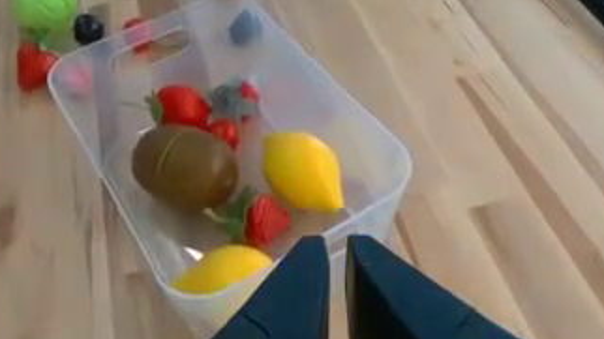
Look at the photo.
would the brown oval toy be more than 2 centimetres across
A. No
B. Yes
B
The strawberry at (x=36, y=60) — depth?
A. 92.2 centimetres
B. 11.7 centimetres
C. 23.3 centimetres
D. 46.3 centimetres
D
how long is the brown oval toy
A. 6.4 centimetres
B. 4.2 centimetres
A
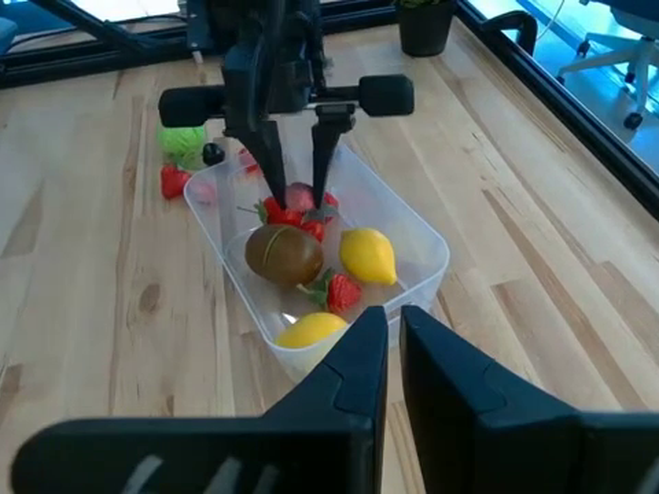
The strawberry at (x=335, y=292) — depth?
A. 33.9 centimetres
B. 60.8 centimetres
A
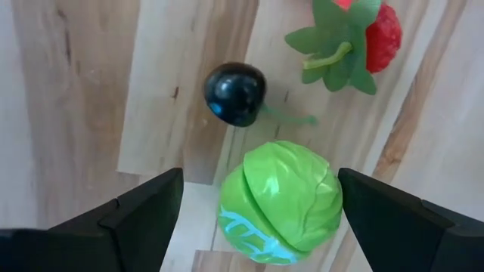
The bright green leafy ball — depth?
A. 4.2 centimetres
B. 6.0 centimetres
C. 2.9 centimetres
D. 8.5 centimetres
D
